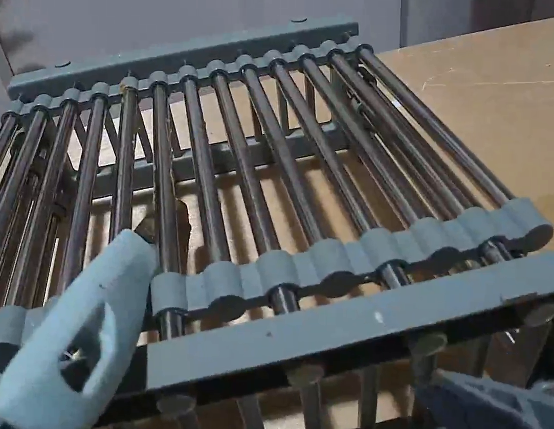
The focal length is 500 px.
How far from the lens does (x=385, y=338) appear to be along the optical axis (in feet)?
0.392

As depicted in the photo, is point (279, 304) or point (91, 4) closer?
point (279, 304)

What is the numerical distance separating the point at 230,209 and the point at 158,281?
16.6 cm

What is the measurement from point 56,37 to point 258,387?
5.554ft

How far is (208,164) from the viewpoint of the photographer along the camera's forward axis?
0.208 m

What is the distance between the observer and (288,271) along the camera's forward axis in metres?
0.146

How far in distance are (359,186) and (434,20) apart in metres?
1.927

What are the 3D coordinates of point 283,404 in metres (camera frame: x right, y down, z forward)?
(0.002, 0.080, 0.206)

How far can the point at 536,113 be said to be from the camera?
1.202 ft

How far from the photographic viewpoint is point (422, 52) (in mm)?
475

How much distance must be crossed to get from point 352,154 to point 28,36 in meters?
1.527

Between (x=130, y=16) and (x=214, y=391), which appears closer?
(x=214, y=391)

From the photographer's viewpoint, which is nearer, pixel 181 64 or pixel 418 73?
pixel 181 64

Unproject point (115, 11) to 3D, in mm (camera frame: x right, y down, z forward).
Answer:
(-514, -652, 1566)

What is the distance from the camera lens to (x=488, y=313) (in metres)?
0.131

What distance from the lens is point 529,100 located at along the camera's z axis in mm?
384

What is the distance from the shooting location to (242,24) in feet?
5.660

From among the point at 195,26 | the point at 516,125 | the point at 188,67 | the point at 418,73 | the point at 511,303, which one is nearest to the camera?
the point at 511,303

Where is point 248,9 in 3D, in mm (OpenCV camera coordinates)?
(-97, -705, 1701)

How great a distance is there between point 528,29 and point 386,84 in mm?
351

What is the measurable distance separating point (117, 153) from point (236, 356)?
135 millimetres

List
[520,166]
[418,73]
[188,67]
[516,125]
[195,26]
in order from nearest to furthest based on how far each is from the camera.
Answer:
[188,67] → [520,166] → [516,125] → [418,73] → [195,26]

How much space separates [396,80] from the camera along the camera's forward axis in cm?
24.7
